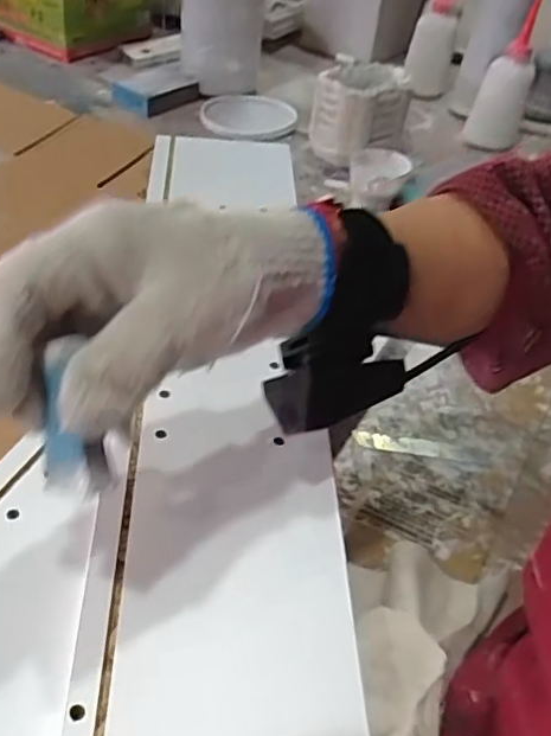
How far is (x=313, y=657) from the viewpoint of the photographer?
0.270 meters

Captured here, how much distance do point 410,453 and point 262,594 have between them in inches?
9.55

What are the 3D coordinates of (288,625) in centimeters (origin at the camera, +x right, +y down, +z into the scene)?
(0.6, 11.3, 28.1)

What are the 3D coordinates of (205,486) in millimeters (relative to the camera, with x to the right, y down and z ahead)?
(-36, 61, 331)

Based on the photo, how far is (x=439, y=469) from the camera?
498mm

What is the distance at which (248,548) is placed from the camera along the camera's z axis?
12.05 inches

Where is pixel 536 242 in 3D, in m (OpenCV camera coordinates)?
(0.114, -0.052, 0.331)

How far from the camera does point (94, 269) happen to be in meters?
0.231

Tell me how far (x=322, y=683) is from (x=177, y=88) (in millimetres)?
875

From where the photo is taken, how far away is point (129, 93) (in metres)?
0.920

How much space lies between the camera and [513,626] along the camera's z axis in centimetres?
38.0

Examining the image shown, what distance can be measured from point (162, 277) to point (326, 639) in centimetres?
16.4

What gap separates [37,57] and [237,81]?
11.91 inches

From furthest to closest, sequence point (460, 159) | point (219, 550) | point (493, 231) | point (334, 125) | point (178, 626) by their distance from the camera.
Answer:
point (460, 159) → point (334, 125) → point (493, 231) → point (219, 550) → point (178, 626)

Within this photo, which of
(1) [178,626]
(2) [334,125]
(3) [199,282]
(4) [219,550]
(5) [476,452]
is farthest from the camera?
(2) [334,125]

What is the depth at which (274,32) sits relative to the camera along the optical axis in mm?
1128

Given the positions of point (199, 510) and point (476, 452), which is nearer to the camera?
point (199, 510)

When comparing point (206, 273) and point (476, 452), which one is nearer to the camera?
point (206, 273)

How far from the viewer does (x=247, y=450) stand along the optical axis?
355 millimetres

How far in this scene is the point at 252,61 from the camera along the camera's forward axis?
1013mm

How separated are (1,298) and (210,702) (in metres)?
0.171

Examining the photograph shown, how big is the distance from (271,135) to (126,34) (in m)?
0.367
